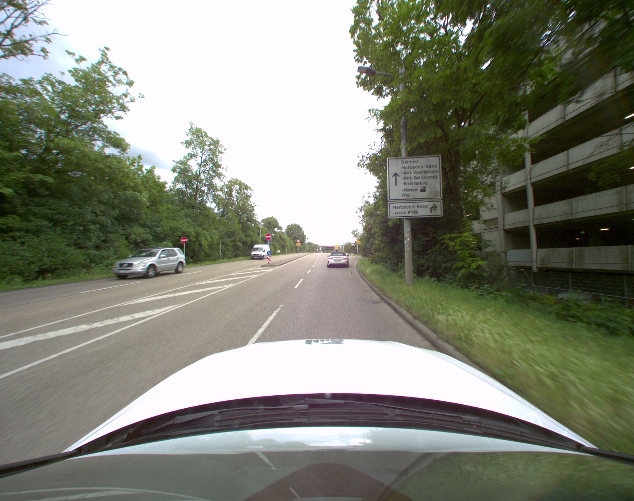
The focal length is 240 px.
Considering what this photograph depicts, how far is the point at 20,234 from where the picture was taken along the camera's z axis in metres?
11.3

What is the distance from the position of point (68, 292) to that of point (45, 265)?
569cm

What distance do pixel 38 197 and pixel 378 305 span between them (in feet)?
58.4

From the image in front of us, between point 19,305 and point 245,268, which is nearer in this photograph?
point 19,305

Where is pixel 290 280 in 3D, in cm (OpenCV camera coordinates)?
(-145, 147, 1121)

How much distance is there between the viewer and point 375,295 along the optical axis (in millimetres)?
7738

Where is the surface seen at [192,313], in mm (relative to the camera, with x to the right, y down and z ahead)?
(-3113, 1535, 5726)

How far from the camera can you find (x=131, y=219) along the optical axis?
65.1 ft

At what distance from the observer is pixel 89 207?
14160 millimetres

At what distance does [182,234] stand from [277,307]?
20.6 metres

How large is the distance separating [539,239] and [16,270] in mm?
32083

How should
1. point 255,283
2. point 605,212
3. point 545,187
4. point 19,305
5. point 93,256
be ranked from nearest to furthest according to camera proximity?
1. point 19,305
2. point 255,283
3. point 605,212
4. point 93,256
5. point 545,187

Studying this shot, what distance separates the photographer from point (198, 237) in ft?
81.5

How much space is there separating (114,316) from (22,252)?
1064 cm

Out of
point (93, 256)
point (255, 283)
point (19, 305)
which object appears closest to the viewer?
point (19, 305)

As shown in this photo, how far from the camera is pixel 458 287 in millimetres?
7886

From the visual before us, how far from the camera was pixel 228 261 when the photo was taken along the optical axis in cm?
2689

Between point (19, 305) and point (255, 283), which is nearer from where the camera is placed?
point (19, 305)

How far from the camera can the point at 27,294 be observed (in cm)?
818

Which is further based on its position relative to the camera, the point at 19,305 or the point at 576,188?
the point at 576,188

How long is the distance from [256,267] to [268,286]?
9952mm

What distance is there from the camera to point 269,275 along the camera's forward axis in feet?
45.0

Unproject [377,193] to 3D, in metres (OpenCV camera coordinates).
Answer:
(3.17, -3.11, 13.54)
